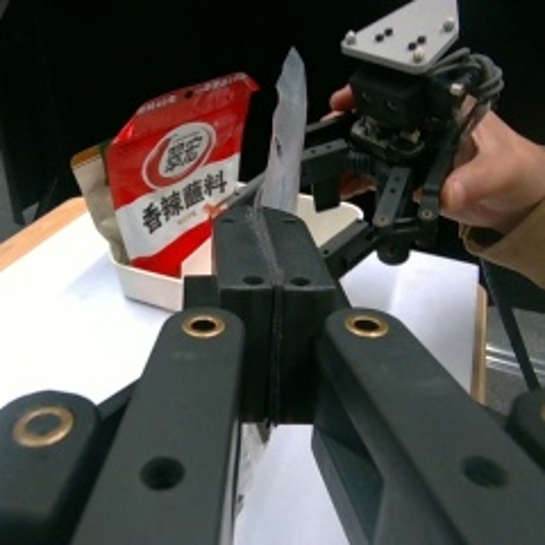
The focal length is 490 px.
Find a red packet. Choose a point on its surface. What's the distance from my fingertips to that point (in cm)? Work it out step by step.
Where the fingertips would meet: pixel (244, 251), depth: about 10.8 cm
Red packet: pixel (173, 151), depth: about 44.9 cm
Ahead = object depth - fingertip depth = 44.9 - 10.8 = 34.1 cm
Right of the fingertips: about -4.9 cm
Down from the fingertips: about -10.6 cm
Total distance = sqrt(ahead^2 + right^2 + down^2) = sqrt(34.1^2 + (-4.9)^2 + (-10.6)^2) = 36.0 cm
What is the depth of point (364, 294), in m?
0.53
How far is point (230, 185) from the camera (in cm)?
53.3
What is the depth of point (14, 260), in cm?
62.0
